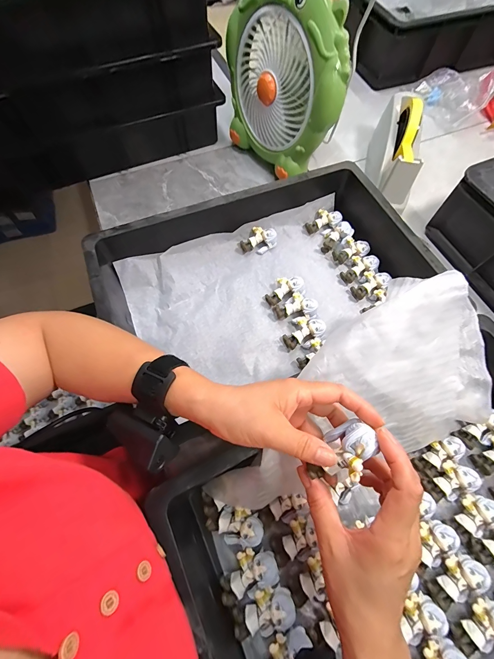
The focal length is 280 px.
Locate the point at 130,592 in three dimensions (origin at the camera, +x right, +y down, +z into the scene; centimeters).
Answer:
(-7.8, 17.7, 18.7)

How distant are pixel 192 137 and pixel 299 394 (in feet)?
1.973

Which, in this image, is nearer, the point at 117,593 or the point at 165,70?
the point at 117,593

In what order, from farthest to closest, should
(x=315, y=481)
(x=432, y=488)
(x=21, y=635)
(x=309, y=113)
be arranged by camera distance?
(x=309, y=113), (x=432, y=488), (x=315, y=481), (x=21, y=635)

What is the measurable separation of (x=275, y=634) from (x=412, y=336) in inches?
12.99

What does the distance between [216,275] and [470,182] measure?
0.393 meters

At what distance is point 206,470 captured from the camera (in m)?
0.273

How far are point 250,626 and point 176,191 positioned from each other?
0.649 metres

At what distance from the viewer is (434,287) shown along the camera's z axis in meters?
0.258

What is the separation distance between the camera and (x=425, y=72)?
2.172ft

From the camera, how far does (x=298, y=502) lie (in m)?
0.316

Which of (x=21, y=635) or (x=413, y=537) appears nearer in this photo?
(x=21, y=635)

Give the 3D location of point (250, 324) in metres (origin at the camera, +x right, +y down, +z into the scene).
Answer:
(0.005, -0.008, 0.420)

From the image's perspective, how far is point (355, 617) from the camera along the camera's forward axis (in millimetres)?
191

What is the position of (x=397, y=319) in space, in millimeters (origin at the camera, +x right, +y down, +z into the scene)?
(143, -9, 264)

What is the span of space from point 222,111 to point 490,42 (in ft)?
2.168

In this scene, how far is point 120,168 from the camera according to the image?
1.994ft

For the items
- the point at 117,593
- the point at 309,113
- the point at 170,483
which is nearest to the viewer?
the point at 117,593

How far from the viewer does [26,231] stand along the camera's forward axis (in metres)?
1.900

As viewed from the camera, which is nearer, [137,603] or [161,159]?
[137,603]

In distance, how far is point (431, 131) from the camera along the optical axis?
0.607 m

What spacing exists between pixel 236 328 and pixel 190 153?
0.444m

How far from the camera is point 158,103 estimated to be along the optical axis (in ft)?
1.700
